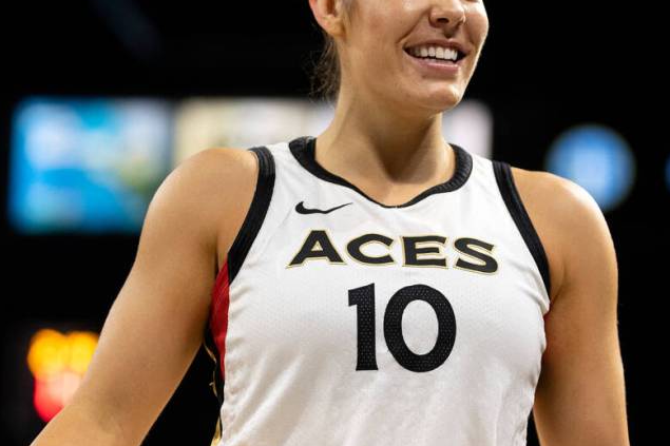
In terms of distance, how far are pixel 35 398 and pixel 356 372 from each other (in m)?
11.7

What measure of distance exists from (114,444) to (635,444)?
14.6m

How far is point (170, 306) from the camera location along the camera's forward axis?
14.2 ft

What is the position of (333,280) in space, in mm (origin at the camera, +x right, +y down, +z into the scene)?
(-1, 81, 4166)

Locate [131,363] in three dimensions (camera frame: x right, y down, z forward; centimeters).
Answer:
(-29, 20, 432)

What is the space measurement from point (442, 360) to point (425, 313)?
0.25ft

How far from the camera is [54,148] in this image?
16.3 metres

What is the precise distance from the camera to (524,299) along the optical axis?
4288mm

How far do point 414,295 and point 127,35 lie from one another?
597 inches

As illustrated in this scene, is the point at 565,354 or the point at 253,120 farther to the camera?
the point at 253,120

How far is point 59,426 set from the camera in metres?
4.25

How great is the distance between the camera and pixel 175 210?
4.34m

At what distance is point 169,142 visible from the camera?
16.3m

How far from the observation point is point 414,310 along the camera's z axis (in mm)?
4146

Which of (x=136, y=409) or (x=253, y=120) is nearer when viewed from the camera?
(x=136, y=409)

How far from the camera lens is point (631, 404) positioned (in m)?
18.9

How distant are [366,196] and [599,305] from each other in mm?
391

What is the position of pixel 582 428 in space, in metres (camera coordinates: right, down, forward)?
(0.37, 0.31, 4.48)

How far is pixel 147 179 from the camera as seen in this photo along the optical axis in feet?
53.4

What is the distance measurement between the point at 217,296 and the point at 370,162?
15.3 inches
